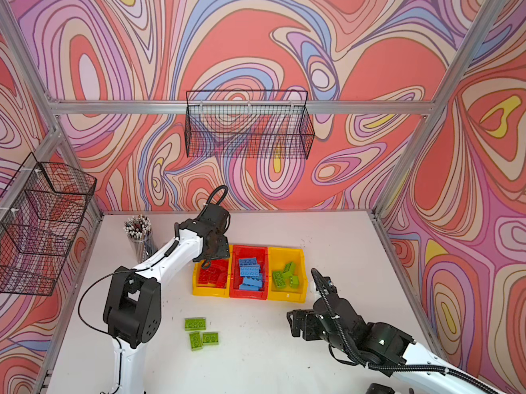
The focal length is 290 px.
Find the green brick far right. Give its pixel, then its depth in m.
(279, 277), 1.013 m
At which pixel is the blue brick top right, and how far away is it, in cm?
(249, 262), 105.0 cm
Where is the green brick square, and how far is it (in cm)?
(207, 338), 87.3 cm
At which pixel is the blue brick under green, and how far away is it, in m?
(253, 273), 0.998 m
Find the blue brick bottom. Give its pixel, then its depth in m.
(251, 283), 0.975 m
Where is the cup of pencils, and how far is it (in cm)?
(139, 229), 93.9 cm
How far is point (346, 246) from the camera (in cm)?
113.6
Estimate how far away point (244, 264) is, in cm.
104.0
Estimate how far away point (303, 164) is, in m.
1.131
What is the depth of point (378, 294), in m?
0.997
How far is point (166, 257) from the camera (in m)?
0.591
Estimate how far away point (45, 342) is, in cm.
92.0
